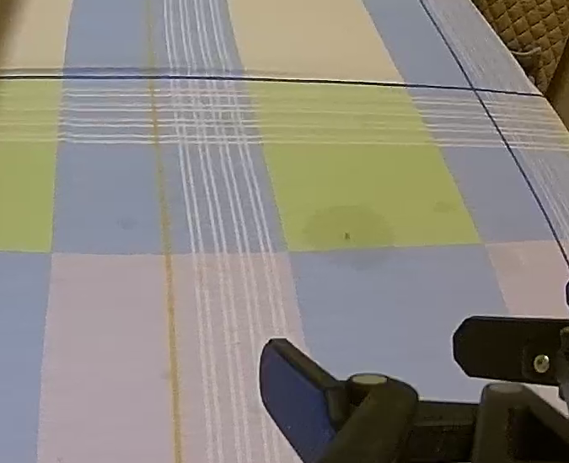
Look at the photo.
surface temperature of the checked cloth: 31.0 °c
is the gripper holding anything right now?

no, there's nothing between its fingers.

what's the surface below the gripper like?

it's covered with a checked cloth in pale blue, green, pink and cream, with thin stripes running across it.

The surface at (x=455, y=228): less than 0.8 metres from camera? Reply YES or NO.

YES

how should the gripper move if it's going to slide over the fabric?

keep it light so the fabric doesn't bunch up

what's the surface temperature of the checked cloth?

the checked cloth is at 31.0 °c.

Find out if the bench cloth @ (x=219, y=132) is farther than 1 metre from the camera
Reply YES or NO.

NO

